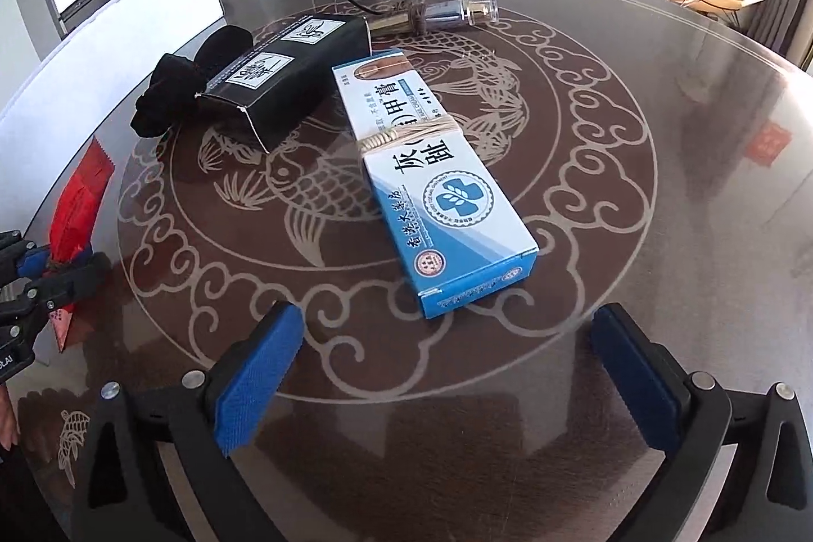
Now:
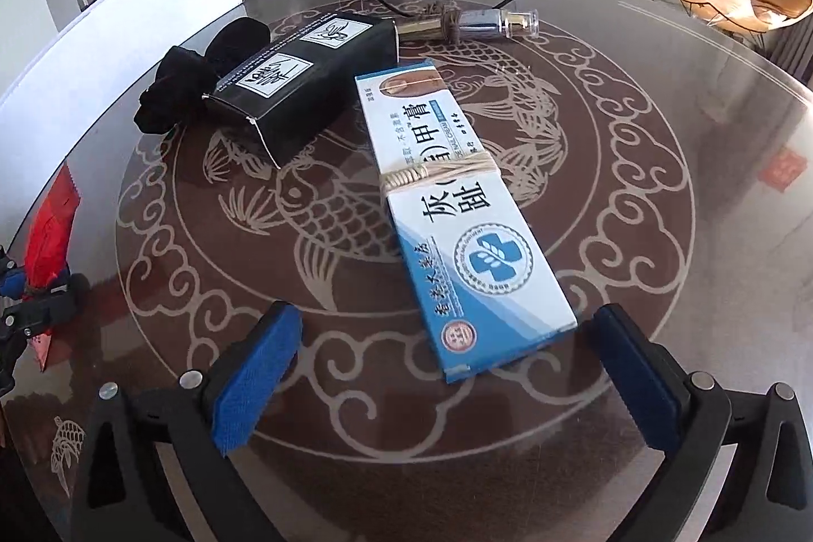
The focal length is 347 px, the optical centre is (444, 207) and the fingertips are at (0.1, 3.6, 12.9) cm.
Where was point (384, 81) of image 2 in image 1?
[358, 68]
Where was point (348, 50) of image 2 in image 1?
[324, 46]
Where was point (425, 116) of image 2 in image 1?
[394, 92]
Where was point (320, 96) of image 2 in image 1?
[300, 91]
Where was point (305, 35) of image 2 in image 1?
[285, 36]
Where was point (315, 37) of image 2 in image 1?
[294, 37]
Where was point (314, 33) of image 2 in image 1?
[293, 33]
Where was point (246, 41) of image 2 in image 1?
[230, 48]
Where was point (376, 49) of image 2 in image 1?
[350, 44]
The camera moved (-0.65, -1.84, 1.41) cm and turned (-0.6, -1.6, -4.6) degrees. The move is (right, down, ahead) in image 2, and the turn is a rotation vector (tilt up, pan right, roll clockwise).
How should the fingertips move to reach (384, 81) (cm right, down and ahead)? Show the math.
Same point in image 1: (358, 68)
Lens distortion: too large to triangulate
Depth by eye: about 15.2 cm
Right of the camera: about -2.8 cm
Down from the camera: about -5.8 cm
From the fingertips = (right, down, depth) - fingertips = (-2.8, -5.8, 15.2) - (0.1, 3.6, 12.9) = (-2.9, -9.4, 2.3) cm
Between the fingers? no
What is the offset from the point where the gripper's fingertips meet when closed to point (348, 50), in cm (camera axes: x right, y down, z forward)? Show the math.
Same point in image 1: (324, 46)
Lens distortion: too large to triangulate
Depth by eye: about 15.4 cm
Right of the camera: about -4.7 cm
Down from the camera: about -7.8 cm
From the fingertips = (right, down, depth) - fingertips = (-4.7, -7.8, 15.4) - (0.1, 3.6, 12.9) = (-4.8, -11.4, 2.5) cm
Between the fingers? no
